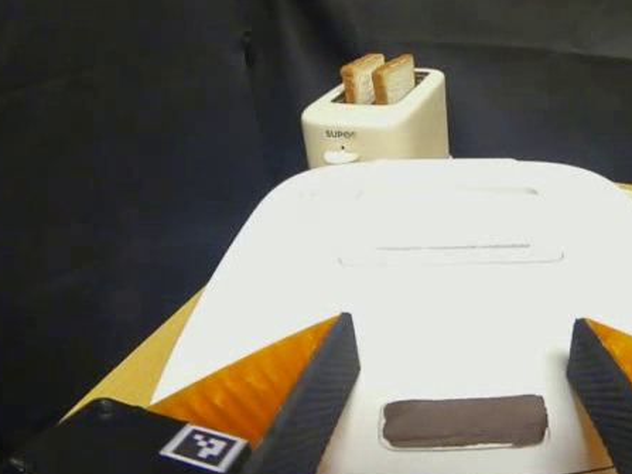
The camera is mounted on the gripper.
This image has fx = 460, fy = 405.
Question: How far into the scene is the cream toaster seen at (375,119), counting from the camera? In centimetres, please.
Answer: 42.0

Question: How far into the scene is the dark brown rectangular button seen at (464,420), counting from the camera? In centimetres, please.
Answer: 13.4

Question: How far into the scene is the surface at (341,89), counting from the camera? In centimetres, please.
Answer: 48.6

